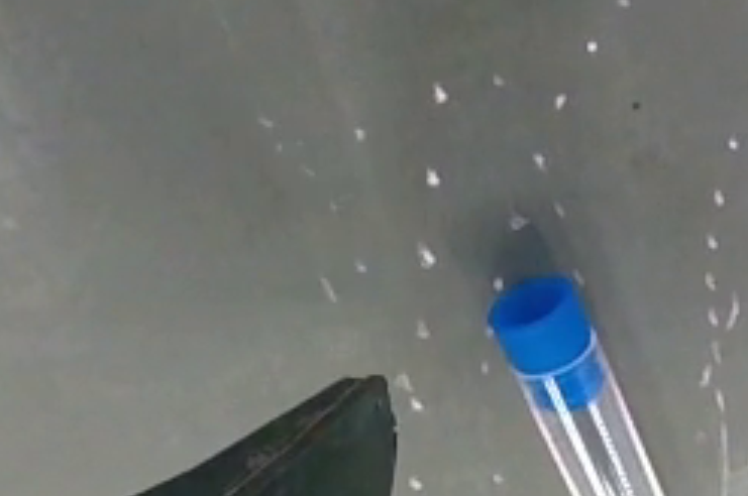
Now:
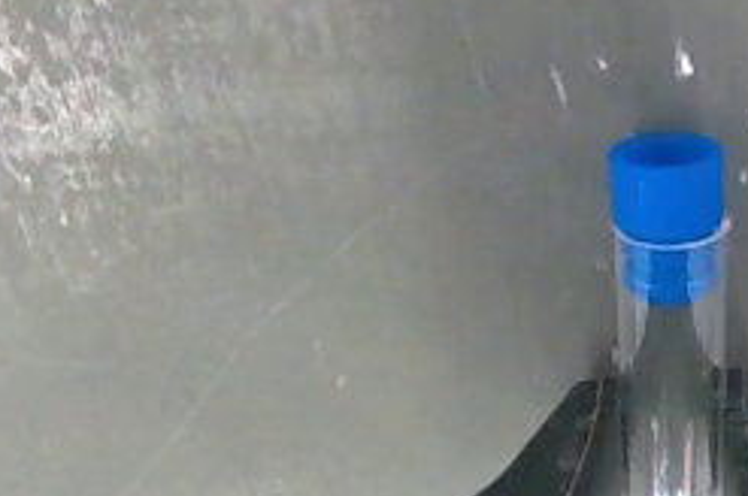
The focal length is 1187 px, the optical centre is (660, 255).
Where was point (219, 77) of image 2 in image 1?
[38, 332]
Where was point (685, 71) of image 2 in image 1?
[429, 262]
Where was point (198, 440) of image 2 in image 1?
out of view
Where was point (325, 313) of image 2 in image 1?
out of view
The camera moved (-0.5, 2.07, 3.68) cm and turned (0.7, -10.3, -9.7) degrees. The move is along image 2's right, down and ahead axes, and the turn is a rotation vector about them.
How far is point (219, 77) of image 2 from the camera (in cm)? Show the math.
In image 1: (38, 332)
Lens distortion: small
With the camera's turn undone = (38, 332) rotated by (-0.7, 10.3, 9.7) degrees = (283, 259)
Disparity in y = 259 − 77 = 182 px
Pixels from centre = 259 − 255 = 4 px
Depth = (focal length × move down − pixels from centre × move ahead) ÷ disparity = (1187 × 2.07 − 4 × 3.68) ÷ 182 = (2457.09 − 14.72) ÷ 182 = 2442.37 ÷ 182 = 13.4 cm
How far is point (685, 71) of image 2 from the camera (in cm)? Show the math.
In image 1: (429, 262)
Lens distortion: small
With the camera's turn undone = (429, 262) rotated by (-0.7, 10.3, 9.7) degrees = (645, 256)
Disparity in y = 256 − 71 = 185 px
Pixels from centre = 256 − 255 = 1 px
Depth = (focal length × move down − pixels from centre × move ahead) ÷ disparity = (1187 × 2.07 − 1 × 3.68) ÷ 185 = (2457.09 − 3.68) ÷ 185 = 2453.41 ÷ 185 = 13.3 cm
